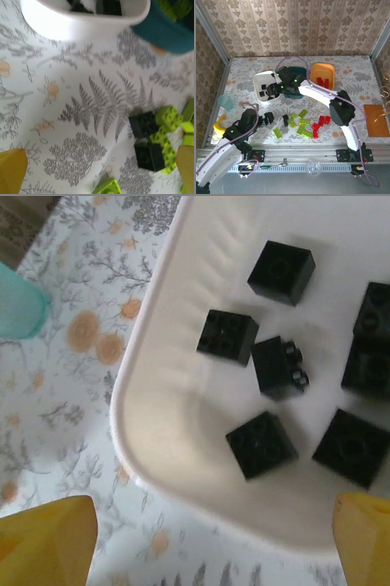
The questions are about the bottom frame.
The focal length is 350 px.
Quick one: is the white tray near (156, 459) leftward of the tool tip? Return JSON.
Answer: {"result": true}
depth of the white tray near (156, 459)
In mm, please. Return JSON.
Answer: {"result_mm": 210}
